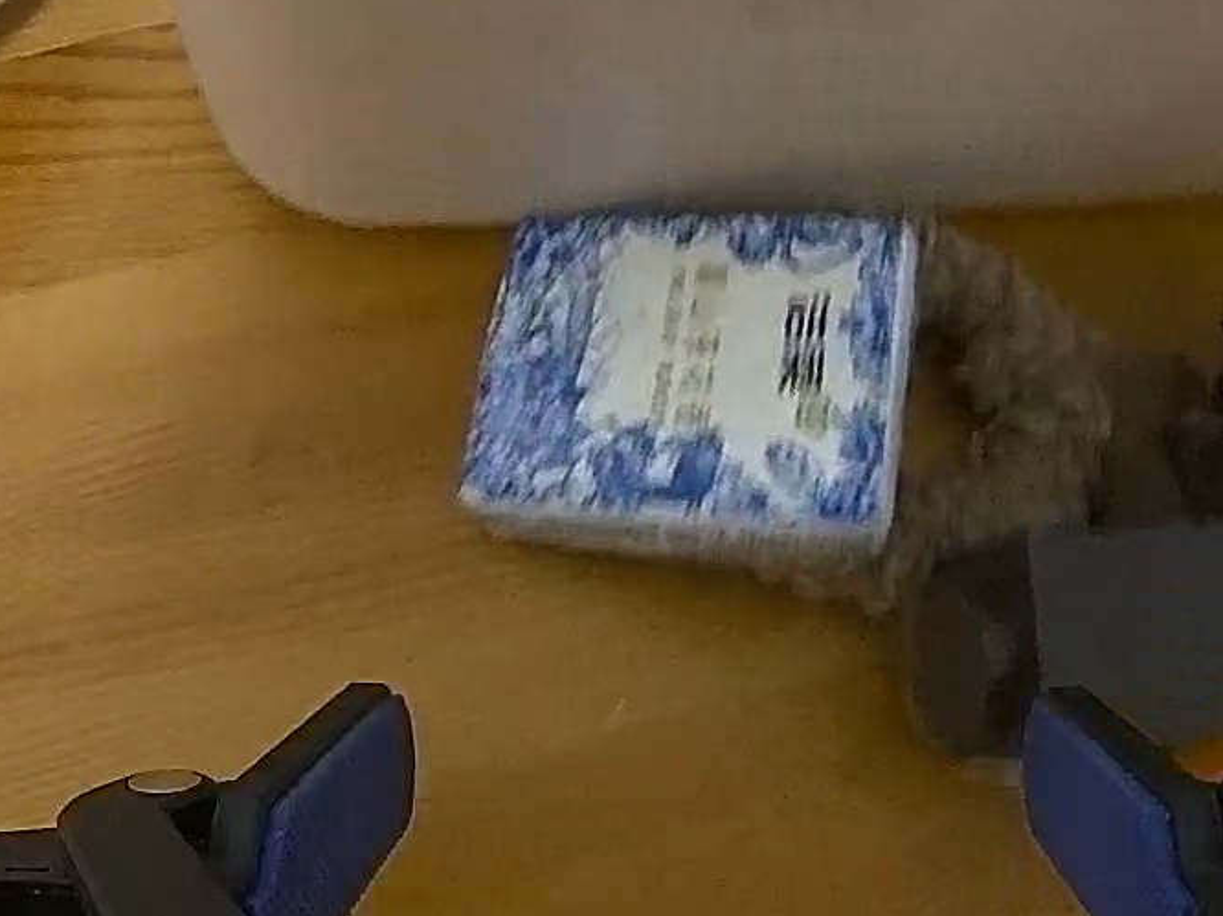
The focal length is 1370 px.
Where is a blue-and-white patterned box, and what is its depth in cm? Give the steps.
Position in the image: (689, 380)
Edges: (483, 358), (903, 398)
Apparent size = √((903 − 483)² + (398 − 358)²) = 422 px
Real size ≈ 6.4 cm
Distance from the camera = focal length × real size ÷ apparent size = 1370 × 6.4 ÷ 422 = 20.8 cm
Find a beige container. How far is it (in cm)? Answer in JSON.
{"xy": [445, 8], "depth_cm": 15.4}
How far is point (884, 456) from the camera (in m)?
0.198
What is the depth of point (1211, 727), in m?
0.190
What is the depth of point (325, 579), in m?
0.209
